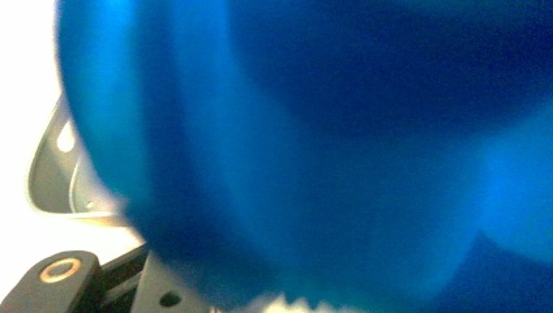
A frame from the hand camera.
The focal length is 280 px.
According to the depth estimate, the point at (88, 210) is 0.20 m from the camera.
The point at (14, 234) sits 0.20 m from the camera.
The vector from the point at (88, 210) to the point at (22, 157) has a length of 0.08 m.
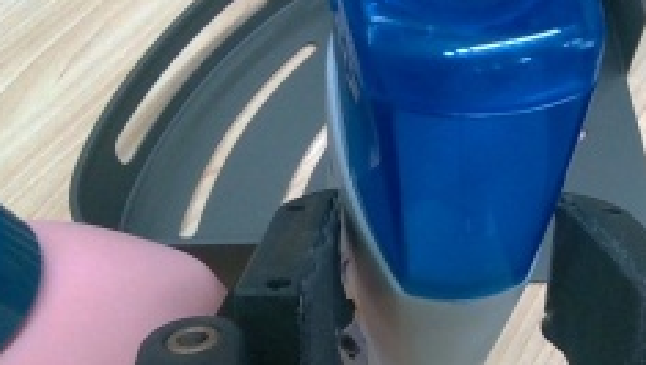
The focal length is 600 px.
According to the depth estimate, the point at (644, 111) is 0.25 m from the camera.
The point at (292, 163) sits 0.26 m from the camera.
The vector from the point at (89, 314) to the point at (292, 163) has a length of 0.14 m.
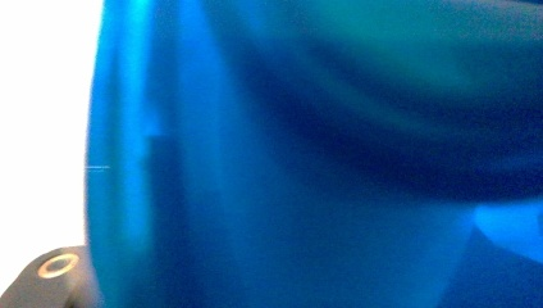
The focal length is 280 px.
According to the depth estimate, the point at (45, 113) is 0.21 m from the camera.
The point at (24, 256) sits 0.17 m from the camera.
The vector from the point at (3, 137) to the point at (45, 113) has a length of 0.03 m.
